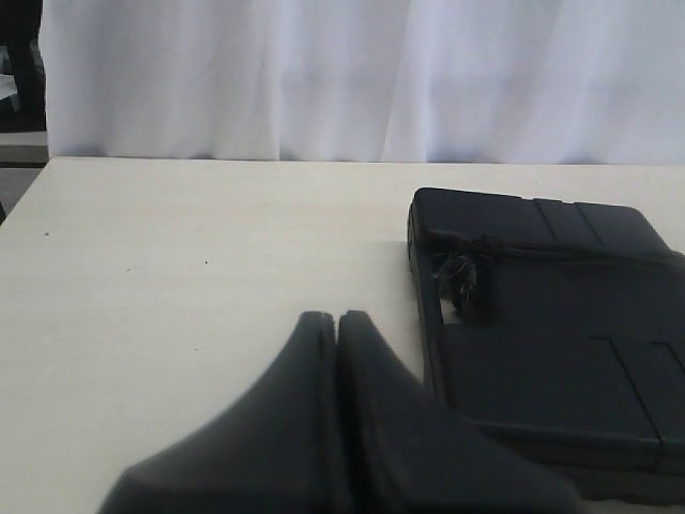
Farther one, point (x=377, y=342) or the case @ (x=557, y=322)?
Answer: case @ (x=557, y=322)
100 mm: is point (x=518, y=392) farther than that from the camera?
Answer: Yes.
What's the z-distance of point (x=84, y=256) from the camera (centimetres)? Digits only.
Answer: 47.1
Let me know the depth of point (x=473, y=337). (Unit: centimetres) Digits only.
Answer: 33.4
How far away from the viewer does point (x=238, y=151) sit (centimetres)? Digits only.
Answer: 66.4
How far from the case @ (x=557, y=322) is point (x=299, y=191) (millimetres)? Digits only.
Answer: 344
